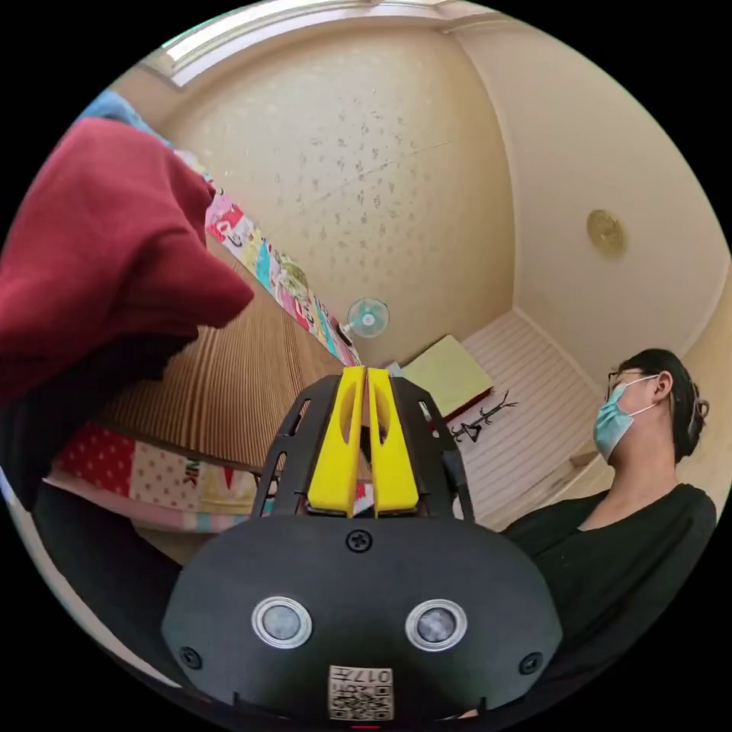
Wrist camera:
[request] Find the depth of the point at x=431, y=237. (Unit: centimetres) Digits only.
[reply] 206
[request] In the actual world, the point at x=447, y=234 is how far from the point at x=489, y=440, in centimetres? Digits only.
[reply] 278
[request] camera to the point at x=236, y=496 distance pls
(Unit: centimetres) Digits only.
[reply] 36
